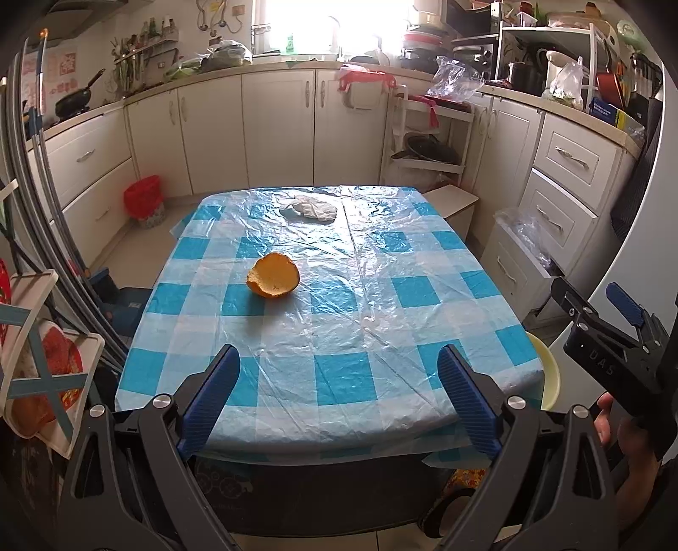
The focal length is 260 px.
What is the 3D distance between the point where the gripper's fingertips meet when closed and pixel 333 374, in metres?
0.125

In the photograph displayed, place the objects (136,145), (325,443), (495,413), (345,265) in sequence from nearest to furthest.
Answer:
(495,413)
(325,443)
(345,265)
(136,145)

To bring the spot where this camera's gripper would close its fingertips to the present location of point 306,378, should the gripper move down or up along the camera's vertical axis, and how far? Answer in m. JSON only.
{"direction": "down", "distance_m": 0.063}

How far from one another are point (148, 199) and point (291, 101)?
90.7 centimetres

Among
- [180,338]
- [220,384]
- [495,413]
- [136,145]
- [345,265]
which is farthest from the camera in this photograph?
[136,145]

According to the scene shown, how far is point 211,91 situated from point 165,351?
1315 millimetres

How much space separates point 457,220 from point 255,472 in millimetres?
1214

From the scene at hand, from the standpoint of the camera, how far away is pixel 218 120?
1075 millimetres

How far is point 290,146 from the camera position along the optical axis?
1.228 meters

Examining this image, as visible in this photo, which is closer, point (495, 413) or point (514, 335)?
point (495, 413)

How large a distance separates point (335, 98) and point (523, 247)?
3.463ft

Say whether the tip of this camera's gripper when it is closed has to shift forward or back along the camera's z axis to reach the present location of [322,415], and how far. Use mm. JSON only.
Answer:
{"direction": "forward", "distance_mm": 76}

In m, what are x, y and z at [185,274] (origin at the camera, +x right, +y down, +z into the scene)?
(-0.219, -0.001, 0.332)

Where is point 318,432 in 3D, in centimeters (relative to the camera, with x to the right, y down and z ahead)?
(-1.6, 13.3, 19.4)

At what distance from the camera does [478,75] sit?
2.469 ft

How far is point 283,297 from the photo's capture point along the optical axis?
316 millimetres

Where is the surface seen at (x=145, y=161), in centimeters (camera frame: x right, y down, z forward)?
(-112.6, -67.3, 112.3)

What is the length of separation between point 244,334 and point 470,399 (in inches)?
9.61

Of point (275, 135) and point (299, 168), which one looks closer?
point (275, 135)

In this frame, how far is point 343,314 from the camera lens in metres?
0.299

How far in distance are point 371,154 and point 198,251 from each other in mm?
1159

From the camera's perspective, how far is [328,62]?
933 mm

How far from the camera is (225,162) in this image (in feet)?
4.075

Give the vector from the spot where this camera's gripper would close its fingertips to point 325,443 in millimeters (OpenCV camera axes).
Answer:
(-10, 109, 59)

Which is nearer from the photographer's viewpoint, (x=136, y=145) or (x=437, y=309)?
(x=437, y=309)

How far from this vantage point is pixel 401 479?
0.462m

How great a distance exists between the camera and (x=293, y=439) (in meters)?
0.187
